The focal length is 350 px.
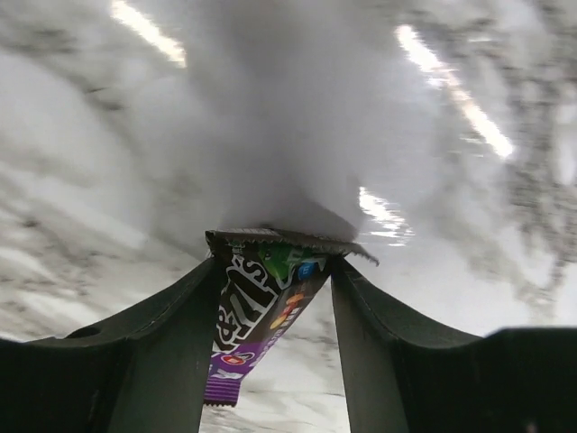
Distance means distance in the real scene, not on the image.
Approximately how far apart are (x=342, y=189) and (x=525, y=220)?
0.076 meters

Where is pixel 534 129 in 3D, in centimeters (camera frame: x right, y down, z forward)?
(8.1, -3.0, 11.6)

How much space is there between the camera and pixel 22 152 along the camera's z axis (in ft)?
0.390

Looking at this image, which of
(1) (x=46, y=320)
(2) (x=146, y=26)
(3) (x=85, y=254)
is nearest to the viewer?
(2) (x=146, y=26)

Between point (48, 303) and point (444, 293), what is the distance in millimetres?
189

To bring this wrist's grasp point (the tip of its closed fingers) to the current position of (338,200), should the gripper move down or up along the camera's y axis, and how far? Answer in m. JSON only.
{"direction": "up", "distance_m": 0.026}

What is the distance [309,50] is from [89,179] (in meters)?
0.088

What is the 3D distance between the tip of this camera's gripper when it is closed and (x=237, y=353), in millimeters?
41

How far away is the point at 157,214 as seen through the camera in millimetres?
135

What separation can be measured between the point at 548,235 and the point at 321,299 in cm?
10.0

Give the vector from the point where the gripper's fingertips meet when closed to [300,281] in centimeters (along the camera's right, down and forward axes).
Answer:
(1.0, 0.5, -1.4)

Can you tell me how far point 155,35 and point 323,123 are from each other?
0.180ft

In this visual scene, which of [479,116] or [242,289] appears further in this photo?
[242,289]

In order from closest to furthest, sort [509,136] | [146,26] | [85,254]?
1. [146,26]
2. [509,136]
3. [85,254]

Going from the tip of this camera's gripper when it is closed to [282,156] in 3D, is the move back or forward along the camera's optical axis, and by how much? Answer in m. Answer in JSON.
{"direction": "back", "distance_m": 0.028}

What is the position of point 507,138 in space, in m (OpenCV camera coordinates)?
(0.073, -0.028, 0.118)

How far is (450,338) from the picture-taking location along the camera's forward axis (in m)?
0.066

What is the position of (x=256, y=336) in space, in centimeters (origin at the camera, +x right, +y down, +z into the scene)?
(-1.4, 4.7, 14.4)

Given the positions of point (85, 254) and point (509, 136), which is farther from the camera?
point (85, 254)

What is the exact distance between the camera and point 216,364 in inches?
6.04

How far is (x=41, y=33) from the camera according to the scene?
0.097 meters

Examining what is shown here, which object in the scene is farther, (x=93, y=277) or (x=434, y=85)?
(x=93, y=277)

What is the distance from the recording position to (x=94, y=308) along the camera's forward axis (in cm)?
17.0

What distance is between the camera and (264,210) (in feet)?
0.443

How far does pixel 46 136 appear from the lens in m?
0.115

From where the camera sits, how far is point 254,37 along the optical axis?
0.098 m

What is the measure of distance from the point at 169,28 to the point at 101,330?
0.262ft
